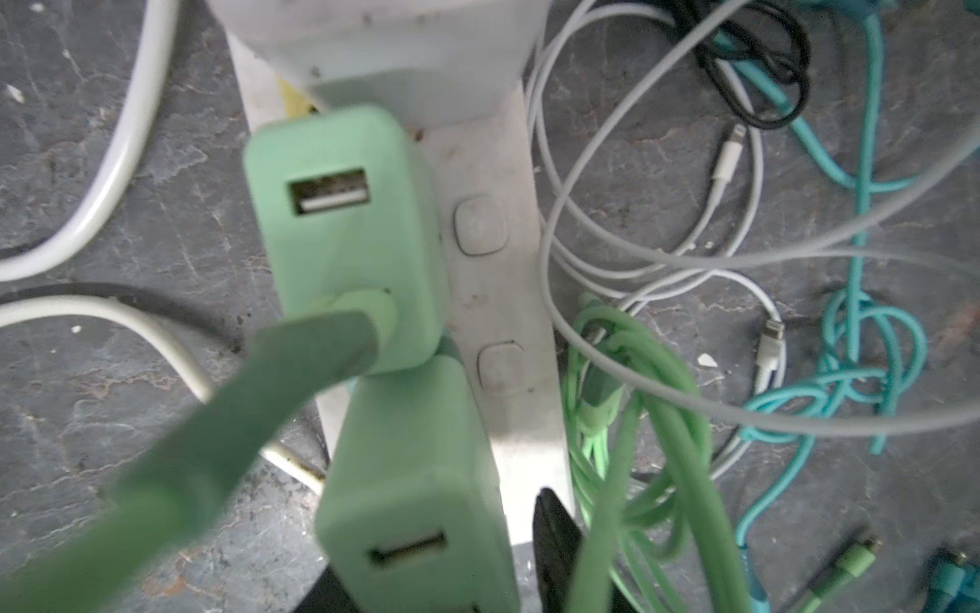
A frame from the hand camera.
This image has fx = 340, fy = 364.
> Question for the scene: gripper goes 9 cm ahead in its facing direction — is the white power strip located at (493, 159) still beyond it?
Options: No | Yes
No
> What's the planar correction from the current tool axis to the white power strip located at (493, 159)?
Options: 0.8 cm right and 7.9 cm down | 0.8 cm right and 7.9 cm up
0.8 cm right and 7.9 cm up
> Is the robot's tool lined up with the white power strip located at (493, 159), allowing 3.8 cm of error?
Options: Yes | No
No
